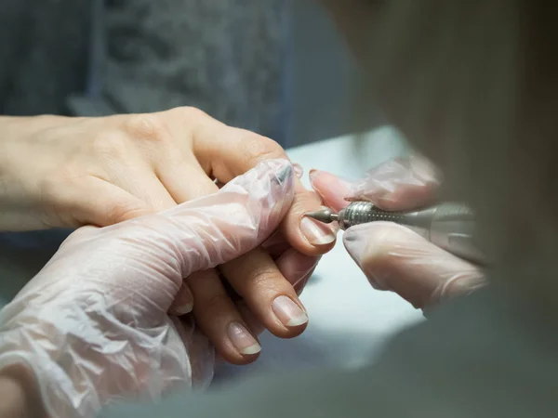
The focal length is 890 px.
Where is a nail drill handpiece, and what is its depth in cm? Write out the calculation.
Position in the image: (421, 220)
Edge pixels: (308, 213), (473, 233)
Apparent size = sqrt((473 - 308)**2 + (233 - 213)**2) = 166 px
Physical size ~ 7.5 cm
Depth = focal length * physical size / apparent size = 890 * 7.5 / 166 = 40.2 cm
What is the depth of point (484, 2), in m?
0.283
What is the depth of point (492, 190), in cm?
29.7
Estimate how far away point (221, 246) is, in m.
0.414
